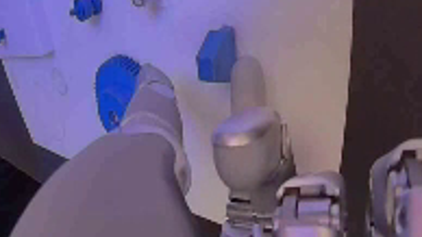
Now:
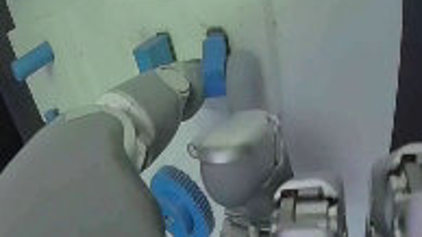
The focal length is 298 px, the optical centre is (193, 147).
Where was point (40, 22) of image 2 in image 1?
out of view
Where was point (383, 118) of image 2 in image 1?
out of view
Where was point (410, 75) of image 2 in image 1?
out of view
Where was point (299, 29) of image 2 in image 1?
out of view
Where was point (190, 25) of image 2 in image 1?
out of view
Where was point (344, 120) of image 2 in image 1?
out of view
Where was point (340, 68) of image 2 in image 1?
out of view
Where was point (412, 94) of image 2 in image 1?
out of view
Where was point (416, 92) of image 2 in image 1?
out of view
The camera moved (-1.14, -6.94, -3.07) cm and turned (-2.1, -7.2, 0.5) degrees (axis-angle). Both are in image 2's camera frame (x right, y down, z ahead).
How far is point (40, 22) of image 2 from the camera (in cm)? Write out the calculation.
Match in image 1: out of view, so can't triangulate
Depth ≈ 23.9 cm
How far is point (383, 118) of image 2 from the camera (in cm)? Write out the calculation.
Match in image 1: out of view, so can't triangulate
Depth ≈ 10.8 cm
